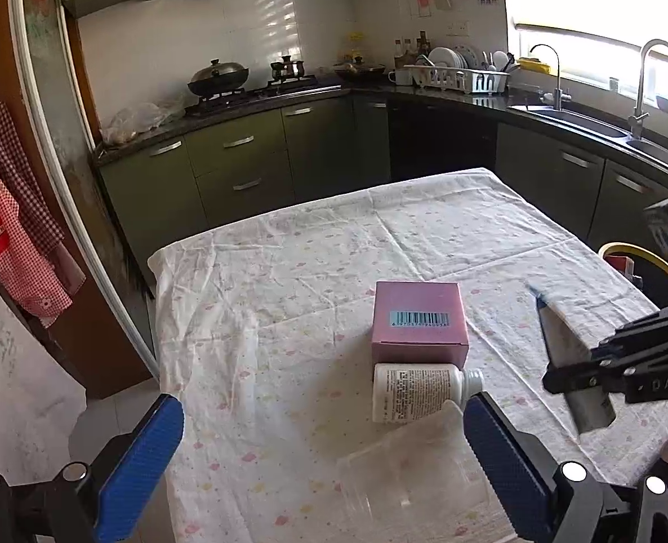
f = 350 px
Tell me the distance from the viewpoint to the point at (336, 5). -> 179.9 cm
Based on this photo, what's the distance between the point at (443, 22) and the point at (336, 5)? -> 75.4 cm
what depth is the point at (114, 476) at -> 6.2 cm
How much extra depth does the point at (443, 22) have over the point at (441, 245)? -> 102.3 cm
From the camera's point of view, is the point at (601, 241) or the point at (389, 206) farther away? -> The point at (601, 241)
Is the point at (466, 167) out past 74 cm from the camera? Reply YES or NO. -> YES
